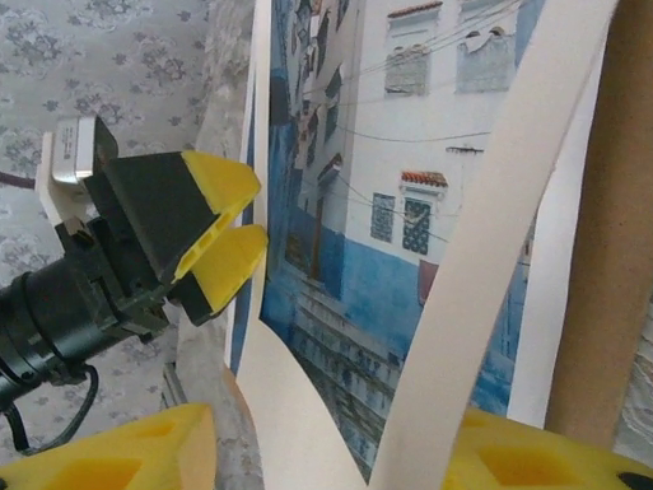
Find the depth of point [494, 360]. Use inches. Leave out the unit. 6.5
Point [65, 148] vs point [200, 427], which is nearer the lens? point [200, 427]
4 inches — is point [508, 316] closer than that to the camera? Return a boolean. False
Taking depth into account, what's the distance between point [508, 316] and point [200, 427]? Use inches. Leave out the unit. 4.4
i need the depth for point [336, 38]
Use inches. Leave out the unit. 10.2
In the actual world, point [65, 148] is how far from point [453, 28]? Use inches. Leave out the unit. 8.4
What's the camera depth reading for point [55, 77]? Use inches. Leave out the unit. 19.3
